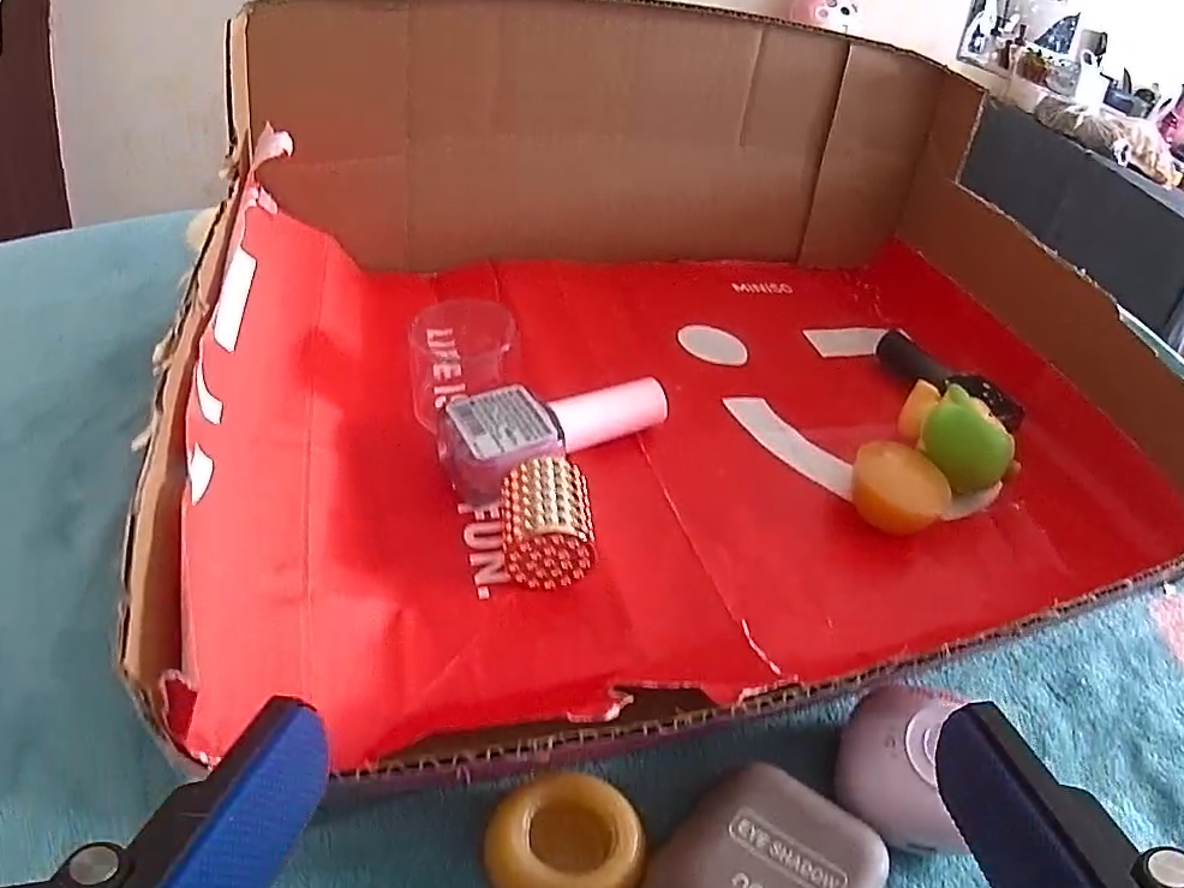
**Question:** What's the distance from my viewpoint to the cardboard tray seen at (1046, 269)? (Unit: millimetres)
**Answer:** 305 mm

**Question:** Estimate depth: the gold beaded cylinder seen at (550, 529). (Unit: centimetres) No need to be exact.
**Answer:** 20 cm

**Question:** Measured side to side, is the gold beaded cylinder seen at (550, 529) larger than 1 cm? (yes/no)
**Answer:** yes

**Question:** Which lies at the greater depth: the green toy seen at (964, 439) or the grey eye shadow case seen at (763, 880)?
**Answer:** the green toy

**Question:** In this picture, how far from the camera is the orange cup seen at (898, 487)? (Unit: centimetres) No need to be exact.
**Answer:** 24 cm

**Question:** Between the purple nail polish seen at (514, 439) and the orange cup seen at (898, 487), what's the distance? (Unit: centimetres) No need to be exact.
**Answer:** 13 cm

